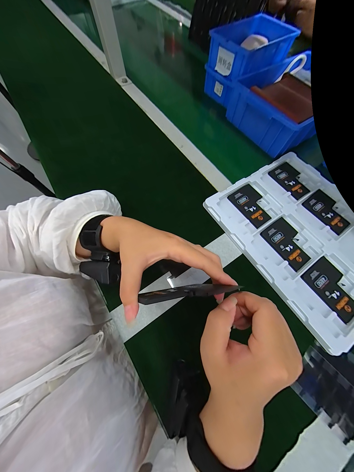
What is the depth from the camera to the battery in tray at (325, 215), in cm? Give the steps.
Edge pixels: (309, 196), (347, 227)
Actual span across the line of sight ≈ 10.7 cm
Span in pixels = √((347 − 309)² + (227 − 196)²) = 49 px
Focal length ≈ 150 px
Depth = focal length × actual span ÷ span in pixels = 150 × 10.7 ÷ 49 = 32.8 cm
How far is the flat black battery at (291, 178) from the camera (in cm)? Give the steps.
Edge pixels: (276, 167), (306, 194)
Actual span across the line of sight ≈ 9.8 cm
Span in pixels = √((306 − 276)² + (194 − 167)²) = 40 px
Depth = focal length × actual span ÷ span in pixels = 150 × 9.8 ÷ 40 = 36.8 cm
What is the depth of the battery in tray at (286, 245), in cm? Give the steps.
Edge pixels: (269, 225), (305, 263)
Actual span across the line of sight ≈ 10.4 cm
Span in pixels = √((305 − 269)² + (263 − 225)²) = 52 px
Depth = focal length × actual span ÷ span in pixels = 150 × 10.4 ÷ 52 = 30.0 cm
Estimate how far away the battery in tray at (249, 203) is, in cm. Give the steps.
Edge pixels: (237, 189), (267, 221)
Actual span across the line of sight ≈ 9.5 cm
Span in pixels = √((267 − 237)² + (221 − 189)²) = 44 px
Depth = focal length × actual span ÷ span in pixels = 150 × 9.5 ÷ 44 = 32.4 cm
